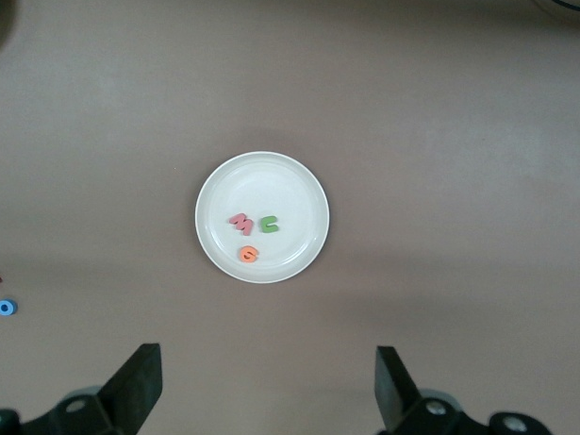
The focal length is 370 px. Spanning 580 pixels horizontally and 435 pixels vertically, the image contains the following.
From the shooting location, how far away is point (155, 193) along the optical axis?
554 millimetres

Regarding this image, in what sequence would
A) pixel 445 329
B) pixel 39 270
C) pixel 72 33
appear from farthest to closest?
1. pixel 445 329
2. pixel 39 270
3. pixel 72 33

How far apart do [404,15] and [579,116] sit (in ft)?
1.066

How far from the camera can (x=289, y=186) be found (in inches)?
21.95

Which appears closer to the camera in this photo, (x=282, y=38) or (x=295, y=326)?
(x=282, y=38)

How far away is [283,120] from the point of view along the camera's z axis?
0.548 metres

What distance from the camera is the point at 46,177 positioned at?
0.543 metres

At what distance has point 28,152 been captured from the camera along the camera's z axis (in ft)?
1.760

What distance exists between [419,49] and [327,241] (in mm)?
321

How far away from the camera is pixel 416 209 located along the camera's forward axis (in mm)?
578

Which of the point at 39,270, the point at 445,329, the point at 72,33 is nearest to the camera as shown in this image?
the point at 72,33

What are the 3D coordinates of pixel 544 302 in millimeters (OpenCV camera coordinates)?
(437, 146, 611)

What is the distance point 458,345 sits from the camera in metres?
0.614

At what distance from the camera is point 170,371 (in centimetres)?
59.7

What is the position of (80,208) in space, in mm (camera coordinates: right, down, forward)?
(-315, -14, 552)

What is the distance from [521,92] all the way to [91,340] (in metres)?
0.783

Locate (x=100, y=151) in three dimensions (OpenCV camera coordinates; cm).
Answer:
(-28.0, -9.7, 54.1)

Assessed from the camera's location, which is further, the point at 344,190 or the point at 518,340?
the point at 518,340

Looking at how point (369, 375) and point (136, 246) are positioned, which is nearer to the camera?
point (136, 246)

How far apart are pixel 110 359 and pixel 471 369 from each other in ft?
1.988

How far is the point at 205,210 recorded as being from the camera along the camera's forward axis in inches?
21.49

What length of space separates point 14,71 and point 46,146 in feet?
0.359

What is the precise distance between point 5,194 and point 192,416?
456 millimetres
